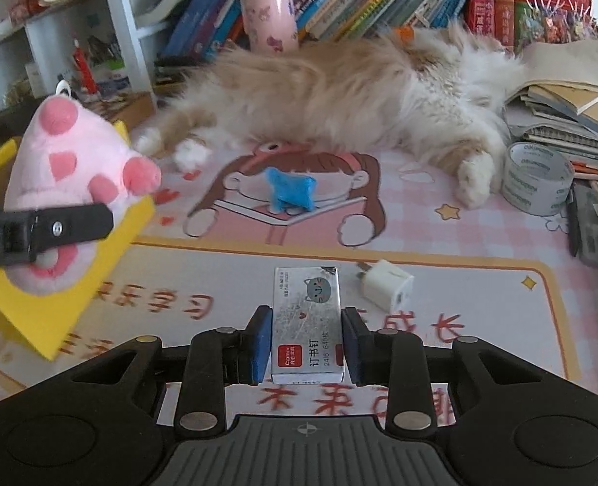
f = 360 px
depth of the pink checked desk mat @ (419,197): 361 mm
the staple box @ (307,324) distance from lens: 135 mm
deeper of the surface at (331,189) and the surface at (572,335): the surface at (331,189)
depth separation the surface at (232,115) to the surface at (53,45): 288 mm
closer to camera (the surface at (293,263) vs the surface at (550,20)): the surface at (293,263)
